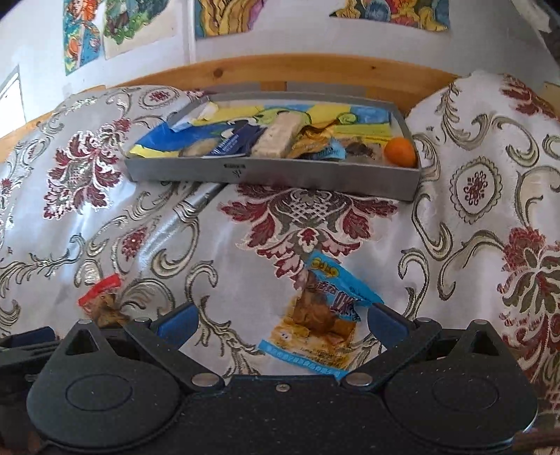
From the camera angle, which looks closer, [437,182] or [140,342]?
[140,342]

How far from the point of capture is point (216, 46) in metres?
0.44

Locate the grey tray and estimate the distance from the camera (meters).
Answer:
(273,173), 0.254 meters

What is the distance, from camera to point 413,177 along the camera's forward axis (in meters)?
0.22

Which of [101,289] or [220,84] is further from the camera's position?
[220,84]

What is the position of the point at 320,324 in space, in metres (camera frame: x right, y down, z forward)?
(0.028, 0.063, 0.191)

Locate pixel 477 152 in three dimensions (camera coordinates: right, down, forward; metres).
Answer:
(0.208, -0.095, 0.211)

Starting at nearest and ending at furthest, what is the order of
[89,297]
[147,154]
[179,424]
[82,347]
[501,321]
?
[179,424], [82,347], [501,321], [89,297], [147,154]

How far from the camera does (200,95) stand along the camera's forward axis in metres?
0.44

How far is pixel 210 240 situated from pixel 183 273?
0.04 meters

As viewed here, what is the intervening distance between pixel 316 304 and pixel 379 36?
1.639 feet

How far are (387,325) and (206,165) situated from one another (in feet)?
0.78

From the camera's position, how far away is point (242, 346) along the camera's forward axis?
0.629ft

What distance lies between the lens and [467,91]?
24.8 cm

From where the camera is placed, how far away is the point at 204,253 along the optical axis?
0.23 metres

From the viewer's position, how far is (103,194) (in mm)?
299

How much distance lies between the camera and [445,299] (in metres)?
0.18

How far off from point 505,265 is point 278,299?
0.604 ft
